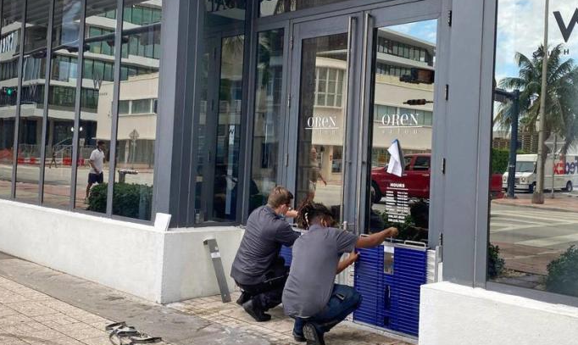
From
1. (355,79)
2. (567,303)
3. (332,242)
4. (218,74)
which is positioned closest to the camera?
(567,303)

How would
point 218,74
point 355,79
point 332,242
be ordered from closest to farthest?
point 332,242 → point 355,79 → point 218,74

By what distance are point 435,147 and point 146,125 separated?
356 cm

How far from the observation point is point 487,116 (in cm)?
443

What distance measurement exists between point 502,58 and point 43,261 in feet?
23.1

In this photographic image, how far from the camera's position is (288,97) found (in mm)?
7216

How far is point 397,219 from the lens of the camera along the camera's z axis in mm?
6097

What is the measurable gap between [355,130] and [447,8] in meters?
1.45

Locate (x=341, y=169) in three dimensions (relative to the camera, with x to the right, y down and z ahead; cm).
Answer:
(53, -3, 656)

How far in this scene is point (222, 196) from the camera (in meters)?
7.71

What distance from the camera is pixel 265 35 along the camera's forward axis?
25.0ft

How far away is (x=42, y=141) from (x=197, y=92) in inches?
133

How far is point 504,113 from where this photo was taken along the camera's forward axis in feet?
15.0

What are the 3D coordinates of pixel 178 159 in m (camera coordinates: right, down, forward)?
(-1.25, -0.14, 7.26)

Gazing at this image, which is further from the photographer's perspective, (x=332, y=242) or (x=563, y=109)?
(x=332, y=242)

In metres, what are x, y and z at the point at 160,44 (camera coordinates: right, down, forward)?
(-1.50, -1.49, 7.50)

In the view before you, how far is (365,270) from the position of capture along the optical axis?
6.15 m

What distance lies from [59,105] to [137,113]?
1993 mm

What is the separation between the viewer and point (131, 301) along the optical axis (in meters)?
7.10

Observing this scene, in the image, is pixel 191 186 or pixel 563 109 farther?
pixel 191 186

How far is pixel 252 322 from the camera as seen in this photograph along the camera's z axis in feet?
20.7

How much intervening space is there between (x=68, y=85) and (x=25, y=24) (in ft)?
6.83

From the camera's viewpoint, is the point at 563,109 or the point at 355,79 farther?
the point at 355,79
